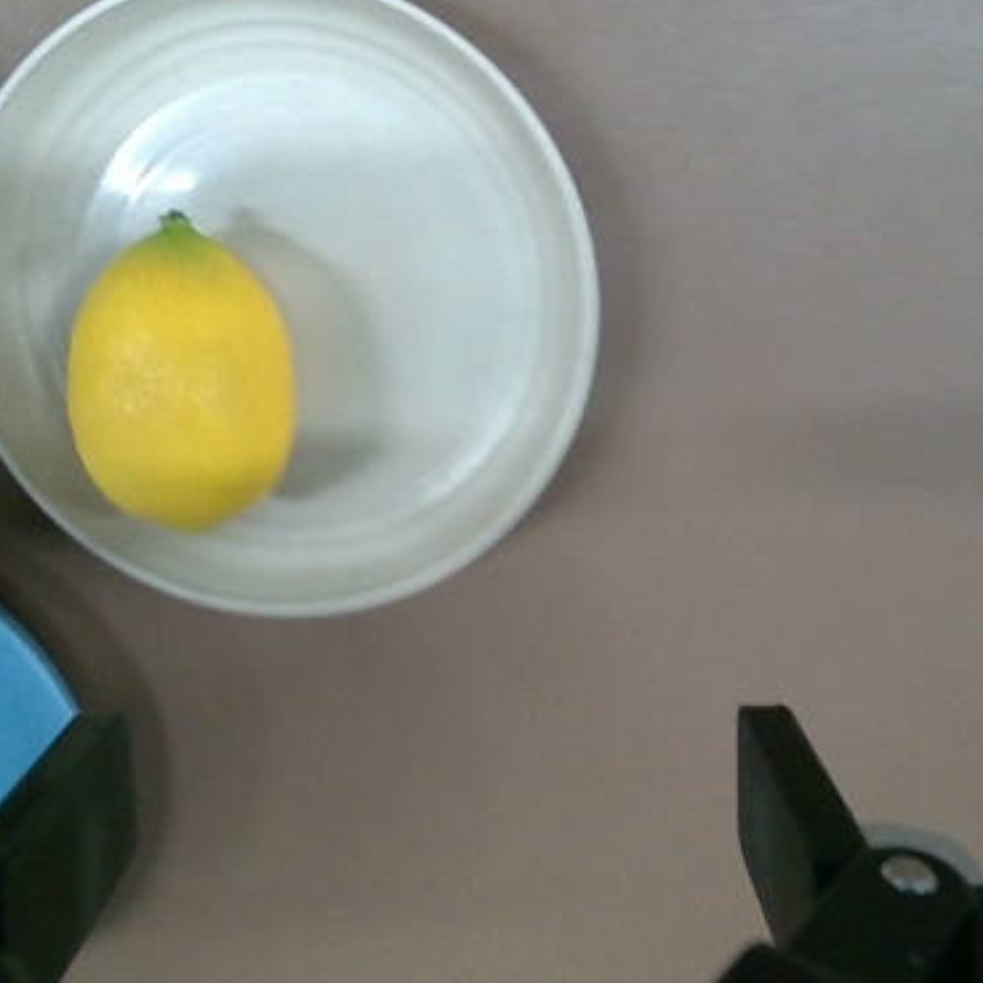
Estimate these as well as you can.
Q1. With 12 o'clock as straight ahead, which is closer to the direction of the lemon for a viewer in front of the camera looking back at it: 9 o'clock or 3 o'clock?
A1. 3 o'clock

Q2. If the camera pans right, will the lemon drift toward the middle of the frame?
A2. no

